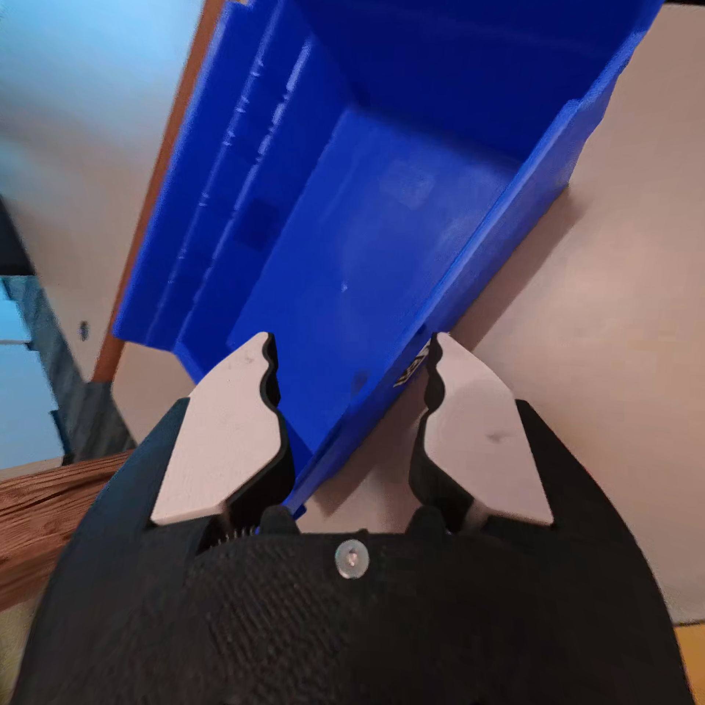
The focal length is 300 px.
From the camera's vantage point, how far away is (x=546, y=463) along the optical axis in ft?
0.23

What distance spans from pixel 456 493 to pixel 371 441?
6.94 inches

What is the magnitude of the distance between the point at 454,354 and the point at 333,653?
89mm

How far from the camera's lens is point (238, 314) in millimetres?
310

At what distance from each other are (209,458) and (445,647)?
0.06 meters

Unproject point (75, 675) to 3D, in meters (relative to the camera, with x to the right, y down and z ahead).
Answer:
(-0.038, 0.044, 0.041)

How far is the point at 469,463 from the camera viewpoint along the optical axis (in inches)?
2.77

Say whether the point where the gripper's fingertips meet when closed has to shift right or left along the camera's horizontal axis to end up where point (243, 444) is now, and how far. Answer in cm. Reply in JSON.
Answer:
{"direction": "left", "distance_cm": 2.8}

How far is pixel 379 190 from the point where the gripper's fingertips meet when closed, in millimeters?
148

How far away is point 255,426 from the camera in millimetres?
80

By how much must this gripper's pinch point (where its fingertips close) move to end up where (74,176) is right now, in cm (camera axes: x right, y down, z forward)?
(-49.3, -30.3, 37.9)

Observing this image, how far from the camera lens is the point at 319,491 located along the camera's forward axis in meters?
0.26

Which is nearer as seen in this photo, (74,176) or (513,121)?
(513,121)

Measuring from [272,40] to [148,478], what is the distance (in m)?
0.26

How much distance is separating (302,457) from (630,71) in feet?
1.06

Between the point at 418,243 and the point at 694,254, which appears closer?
the point at 694,254

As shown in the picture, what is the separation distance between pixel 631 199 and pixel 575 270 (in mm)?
41

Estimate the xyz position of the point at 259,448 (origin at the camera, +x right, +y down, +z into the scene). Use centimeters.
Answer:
(-2.3, 2.4, 7.4)

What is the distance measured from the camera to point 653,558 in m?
0.15

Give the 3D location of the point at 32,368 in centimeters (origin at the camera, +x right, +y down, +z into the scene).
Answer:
(-325.5, 16.6, 300.5)

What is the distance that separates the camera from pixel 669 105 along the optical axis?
5.88 inches

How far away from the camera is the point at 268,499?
0.07 m

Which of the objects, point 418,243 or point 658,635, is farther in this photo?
point 418,243

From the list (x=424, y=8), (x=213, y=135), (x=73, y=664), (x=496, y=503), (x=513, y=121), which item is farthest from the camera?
(x=213, y=135)

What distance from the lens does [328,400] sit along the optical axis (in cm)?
25.5

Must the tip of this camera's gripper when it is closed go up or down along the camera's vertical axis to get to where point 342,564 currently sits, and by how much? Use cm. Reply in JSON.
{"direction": "down", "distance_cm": 4.4}

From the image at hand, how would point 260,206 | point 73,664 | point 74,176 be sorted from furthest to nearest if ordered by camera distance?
point 74,176 → point 260,206 → point 73,664
